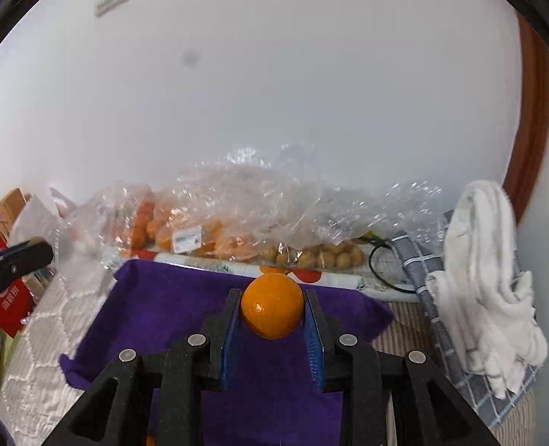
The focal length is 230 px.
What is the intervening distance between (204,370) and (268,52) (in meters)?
0.357

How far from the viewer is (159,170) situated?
0.388 meters

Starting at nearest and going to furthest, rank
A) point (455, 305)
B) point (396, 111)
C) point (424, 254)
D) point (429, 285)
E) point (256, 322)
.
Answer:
1. point (256, 322)
2. point (455, 305)
3. point (429, 285)
4. point (424, 254)
5. point (396, 111)

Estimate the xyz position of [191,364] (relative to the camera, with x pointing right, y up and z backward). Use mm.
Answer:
(-27, -45, -61)

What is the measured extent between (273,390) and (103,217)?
0.398 m

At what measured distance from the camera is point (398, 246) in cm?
28.3

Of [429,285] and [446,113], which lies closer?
[429,285]

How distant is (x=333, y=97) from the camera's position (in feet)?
0.967

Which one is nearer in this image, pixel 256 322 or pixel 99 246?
pixel 256 322

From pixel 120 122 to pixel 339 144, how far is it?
1.302 ft

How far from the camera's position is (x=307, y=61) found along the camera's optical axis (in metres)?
0.268

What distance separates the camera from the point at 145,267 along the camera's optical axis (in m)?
0.297

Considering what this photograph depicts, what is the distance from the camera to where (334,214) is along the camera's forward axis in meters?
0.276

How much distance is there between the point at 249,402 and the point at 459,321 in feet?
0.794

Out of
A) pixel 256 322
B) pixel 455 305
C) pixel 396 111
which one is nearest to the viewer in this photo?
pixel 256 322

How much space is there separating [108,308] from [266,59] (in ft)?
1.343

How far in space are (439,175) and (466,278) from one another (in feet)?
0.696

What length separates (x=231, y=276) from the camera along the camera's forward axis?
0.280m

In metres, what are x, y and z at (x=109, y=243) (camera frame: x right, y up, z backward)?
(-0.287, -0.031, -0.328)

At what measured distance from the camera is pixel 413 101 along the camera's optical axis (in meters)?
0.274

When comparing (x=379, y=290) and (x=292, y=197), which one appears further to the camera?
(x=292, y=197)

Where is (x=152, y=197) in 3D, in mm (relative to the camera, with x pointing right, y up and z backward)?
(-229, 50, -390)

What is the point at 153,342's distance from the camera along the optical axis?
232mm
